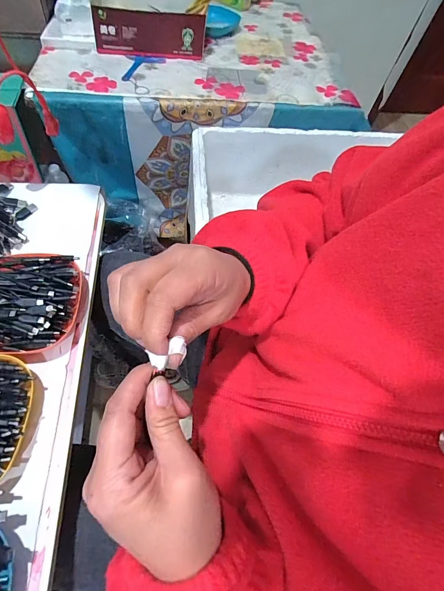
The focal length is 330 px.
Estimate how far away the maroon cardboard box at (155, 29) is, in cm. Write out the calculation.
Endpoints: (94, 29), (205, 39)
Real size: about 25.6 cm
Size in pixels = sqrt((205 - 94)^2 + (39 - 29)^2) = 111 px
Depth = focal length * real size / size in pixels = 330 * 25.6 / 111 = 76.1 cm
